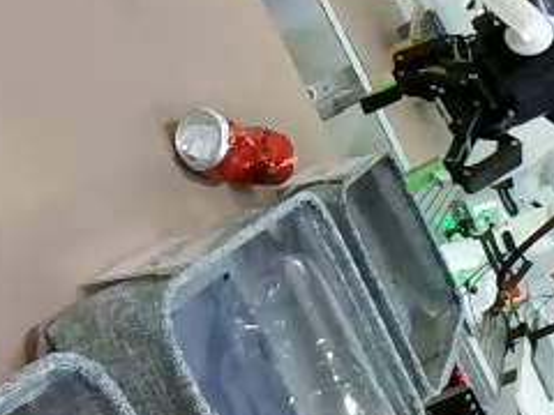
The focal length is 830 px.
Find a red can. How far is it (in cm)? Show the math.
Location: (234, 153)
Endpoints: (224, 181), (242, 126)
Span in pixels = √((242 − 224)² + (181 − 126)²) = 58 px
Physical span ≈ 4.8 cm
Depth = focal length × physical span ÷ span in pixels = 830 × 4.8 ÷ 58 = 68.7 cm
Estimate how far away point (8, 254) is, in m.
0.437
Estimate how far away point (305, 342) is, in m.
0.680
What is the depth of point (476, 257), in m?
2.161
